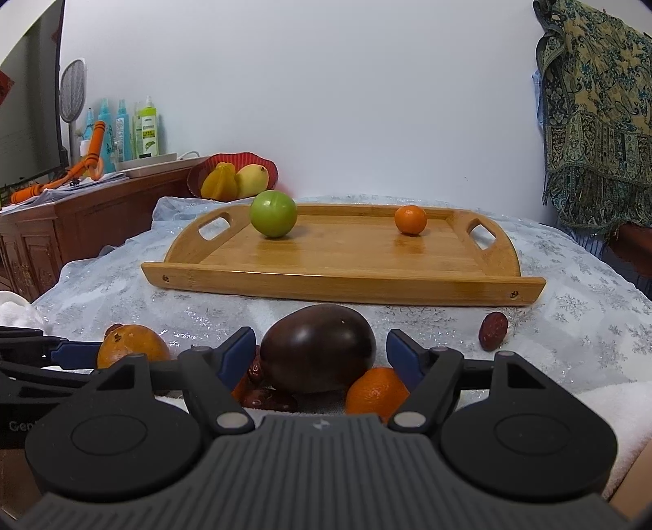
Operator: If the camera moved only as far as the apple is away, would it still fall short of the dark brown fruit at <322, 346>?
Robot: no
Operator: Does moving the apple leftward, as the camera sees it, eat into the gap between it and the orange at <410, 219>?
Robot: no
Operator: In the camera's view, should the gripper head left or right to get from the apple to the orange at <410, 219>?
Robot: right
